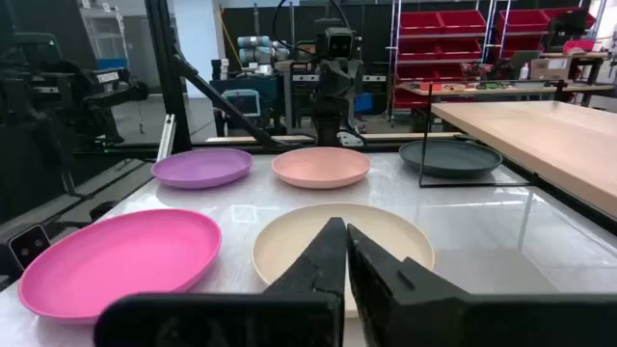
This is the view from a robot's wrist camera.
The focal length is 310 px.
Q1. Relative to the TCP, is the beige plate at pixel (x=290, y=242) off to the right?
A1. no

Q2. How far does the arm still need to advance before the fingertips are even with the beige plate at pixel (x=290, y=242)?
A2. approx. 9.8 in

